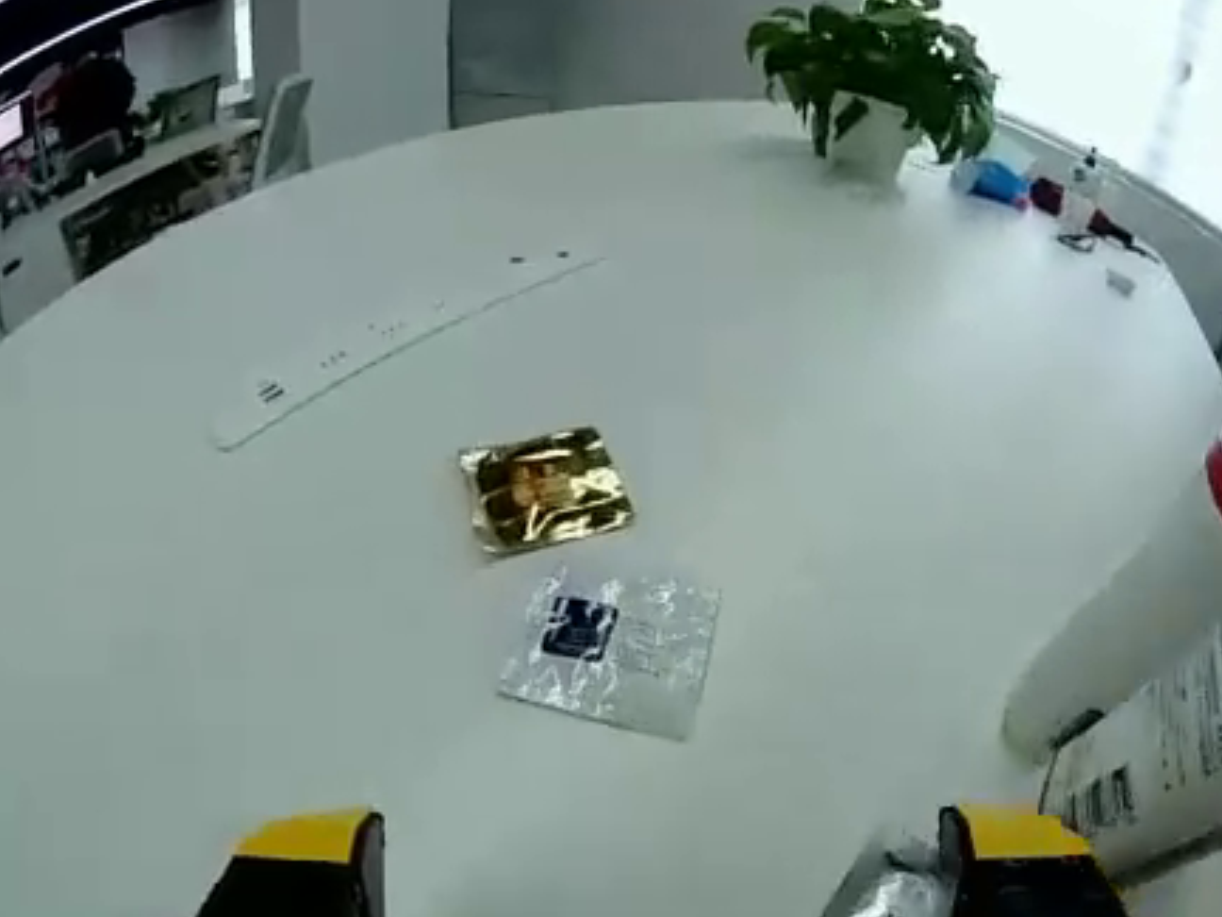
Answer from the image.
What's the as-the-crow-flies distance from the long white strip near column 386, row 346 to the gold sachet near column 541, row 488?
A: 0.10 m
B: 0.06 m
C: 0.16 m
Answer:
C
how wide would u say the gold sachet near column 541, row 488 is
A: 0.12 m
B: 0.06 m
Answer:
B
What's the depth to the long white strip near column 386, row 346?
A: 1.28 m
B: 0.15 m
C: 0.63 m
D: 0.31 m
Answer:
D
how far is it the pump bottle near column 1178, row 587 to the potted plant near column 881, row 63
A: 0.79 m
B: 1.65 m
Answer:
A
